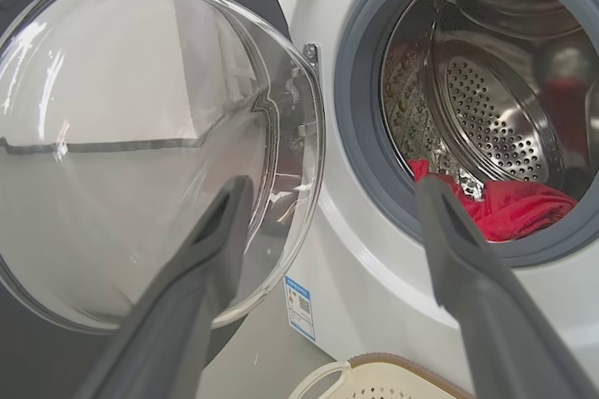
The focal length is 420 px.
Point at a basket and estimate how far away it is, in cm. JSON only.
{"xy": [387, 392], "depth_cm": 53.7}
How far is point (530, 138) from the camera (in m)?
0.714
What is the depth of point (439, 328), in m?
0.481
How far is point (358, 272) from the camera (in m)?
0.559
